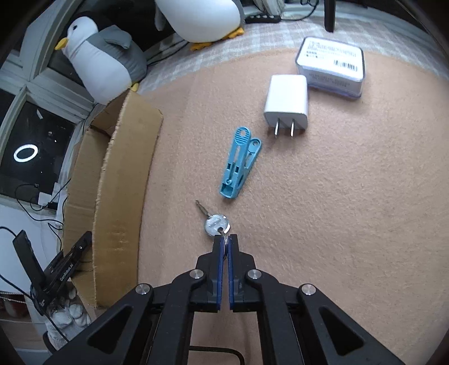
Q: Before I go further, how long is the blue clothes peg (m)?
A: 0.053 m
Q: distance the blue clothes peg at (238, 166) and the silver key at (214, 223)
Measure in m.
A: 0.048 m
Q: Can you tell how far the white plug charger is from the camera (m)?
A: 0.116 m
